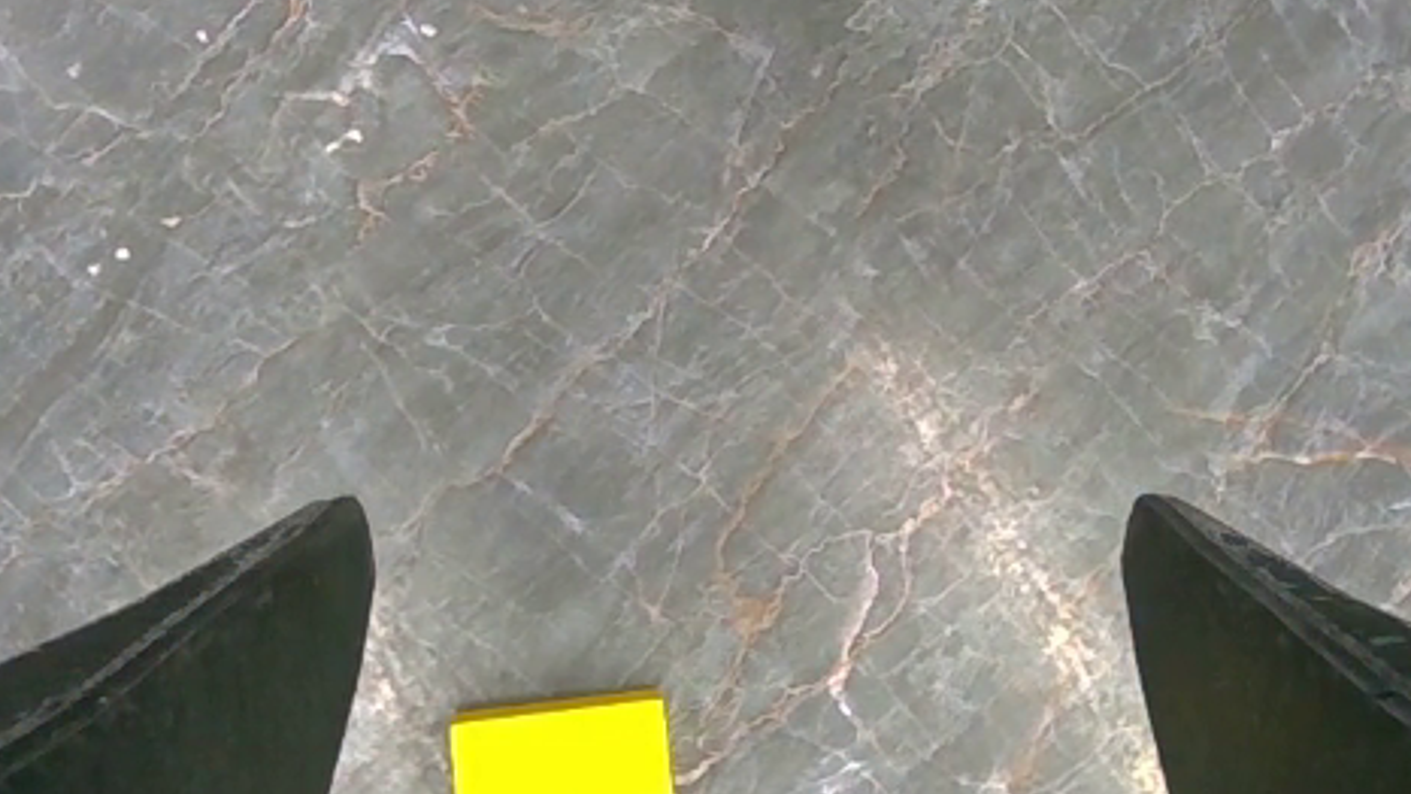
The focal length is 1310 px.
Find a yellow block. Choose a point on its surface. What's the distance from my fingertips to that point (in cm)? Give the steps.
Where the fingertips would meet: at (745, 526), depth ≈ 14.9 cm
Yellow block: at (549, 759), depth ≈ 30.6 cm
Forward = object depth - fingertip depth = 30.6 - 14.9 = 15.7 cm
Right of the fingertips ≈ -4.8 cm
Down from the fingertips ≈ 7.4 cm
Straight-line distance = √(forward² + right² + down²) = √(15.7² + (-4.8)² + 7.4²) = 18.0 cm
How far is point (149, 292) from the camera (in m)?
0.31
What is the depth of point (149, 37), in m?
0.31
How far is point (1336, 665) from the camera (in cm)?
9.6
